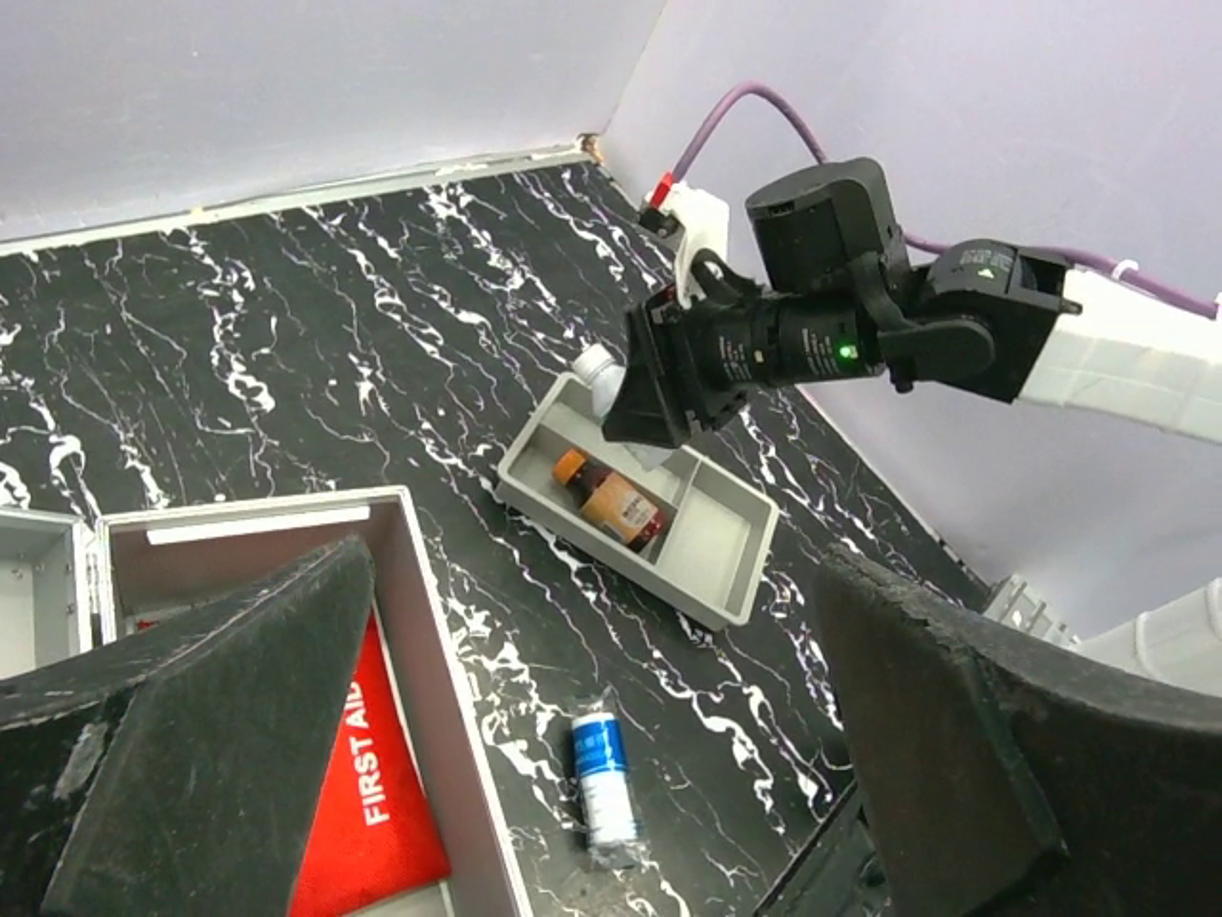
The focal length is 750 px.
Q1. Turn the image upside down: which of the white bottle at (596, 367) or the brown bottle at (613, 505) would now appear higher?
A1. the brown bottle

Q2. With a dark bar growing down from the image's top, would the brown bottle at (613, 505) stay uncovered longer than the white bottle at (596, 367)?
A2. yes

